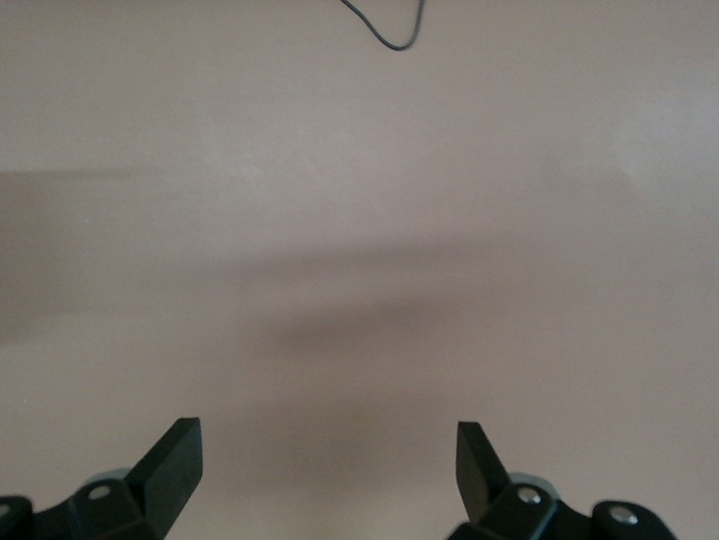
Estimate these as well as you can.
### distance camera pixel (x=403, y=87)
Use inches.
21.4in

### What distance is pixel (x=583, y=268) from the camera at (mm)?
608mm

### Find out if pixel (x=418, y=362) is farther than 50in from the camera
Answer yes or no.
no

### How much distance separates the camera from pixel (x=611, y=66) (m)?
0.567m

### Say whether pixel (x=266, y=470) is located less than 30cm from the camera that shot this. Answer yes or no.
no

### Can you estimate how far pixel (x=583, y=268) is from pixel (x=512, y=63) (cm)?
29.2cm

